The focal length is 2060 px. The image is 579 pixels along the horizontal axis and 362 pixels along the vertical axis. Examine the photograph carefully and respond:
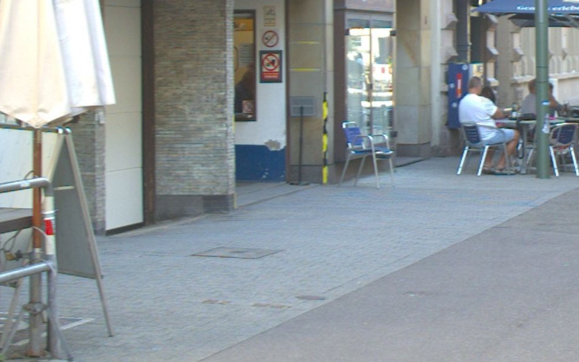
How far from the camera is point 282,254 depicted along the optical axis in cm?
1660

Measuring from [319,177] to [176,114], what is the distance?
4899 mm

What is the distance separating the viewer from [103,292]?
13520mm

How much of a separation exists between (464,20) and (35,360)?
22503 mm

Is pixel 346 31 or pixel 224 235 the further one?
pixel 346 31

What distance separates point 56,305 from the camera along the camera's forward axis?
13.0 meters

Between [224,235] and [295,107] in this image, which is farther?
[295,107]

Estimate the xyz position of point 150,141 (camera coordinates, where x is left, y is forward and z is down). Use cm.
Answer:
(140, 2073, -39)

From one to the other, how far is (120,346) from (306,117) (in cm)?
1441

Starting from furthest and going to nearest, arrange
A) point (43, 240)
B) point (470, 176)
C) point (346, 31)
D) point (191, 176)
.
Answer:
point (470, 176), point (346, 31), point (191, 176), point (43, 240)

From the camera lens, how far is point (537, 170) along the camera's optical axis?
28.7m

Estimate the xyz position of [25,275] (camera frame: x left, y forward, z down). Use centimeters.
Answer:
(141, 1110, 50)

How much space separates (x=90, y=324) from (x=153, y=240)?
537 centimetres

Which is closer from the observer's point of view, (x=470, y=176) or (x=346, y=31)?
(x=346, y=31)

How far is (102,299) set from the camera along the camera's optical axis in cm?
1328

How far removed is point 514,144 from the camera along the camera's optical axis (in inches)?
1102

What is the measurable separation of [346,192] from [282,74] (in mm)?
2108

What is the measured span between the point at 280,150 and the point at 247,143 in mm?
4772

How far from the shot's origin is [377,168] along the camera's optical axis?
2748 centimetres

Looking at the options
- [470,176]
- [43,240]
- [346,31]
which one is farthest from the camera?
[470,176]

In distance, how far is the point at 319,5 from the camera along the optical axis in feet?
83.5

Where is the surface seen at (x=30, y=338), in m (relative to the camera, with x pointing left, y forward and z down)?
(1.44, 11.61, 0.87)

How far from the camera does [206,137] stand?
823 inches
